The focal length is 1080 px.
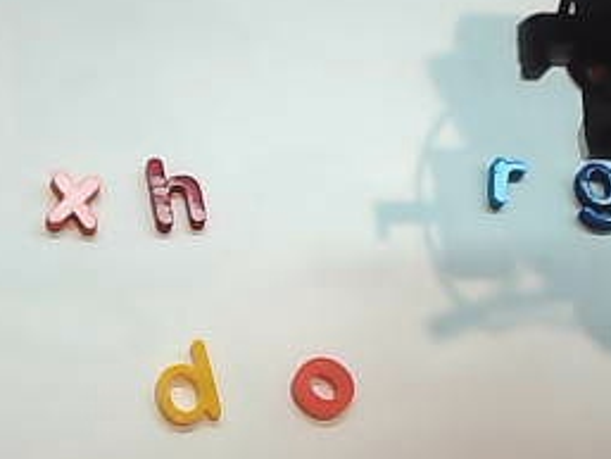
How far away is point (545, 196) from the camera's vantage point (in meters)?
0.497

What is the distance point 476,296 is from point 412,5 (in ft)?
0.499

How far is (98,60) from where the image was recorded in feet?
1.563

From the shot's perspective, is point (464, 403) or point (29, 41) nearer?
point (464, 403)

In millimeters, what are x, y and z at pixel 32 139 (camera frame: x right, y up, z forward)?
(-112, 36, 452)

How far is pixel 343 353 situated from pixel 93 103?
0.149 meters

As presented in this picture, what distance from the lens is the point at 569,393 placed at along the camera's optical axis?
1.487 feet

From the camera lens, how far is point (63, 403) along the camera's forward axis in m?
0.405

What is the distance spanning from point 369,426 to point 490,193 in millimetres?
126

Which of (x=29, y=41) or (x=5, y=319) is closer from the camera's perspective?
(x=5, y=319)

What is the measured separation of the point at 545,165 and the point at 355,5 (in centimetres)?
11.7

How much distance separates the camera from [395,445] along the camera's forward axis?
425 millimetres

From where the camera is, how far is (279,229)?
458 mm

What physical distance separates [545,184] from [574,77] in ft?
0.575

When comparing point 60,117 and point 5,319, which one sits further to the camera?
point 60,117

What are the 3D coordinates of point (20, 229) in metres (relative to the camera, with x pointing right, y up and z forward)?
(-0.112, 0.000, 0.433)

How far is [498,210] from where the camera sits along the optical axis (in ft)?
1.599

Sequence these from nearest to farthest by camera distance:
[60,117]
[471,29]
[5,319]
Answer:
[5,319] → [60,117] → [471,29]

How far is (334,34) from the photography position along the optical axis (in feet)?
1.678

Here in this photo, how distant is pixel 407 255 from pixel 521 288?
0.053 meters

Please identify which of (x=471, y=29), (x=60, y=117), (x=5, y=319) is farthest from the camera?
(x=471, y=29)

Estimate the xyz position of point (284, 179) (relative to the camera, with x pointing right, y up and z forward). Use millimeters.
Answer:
(-9, 21, 470)

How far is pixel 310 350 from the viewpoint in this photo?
1.432 ft
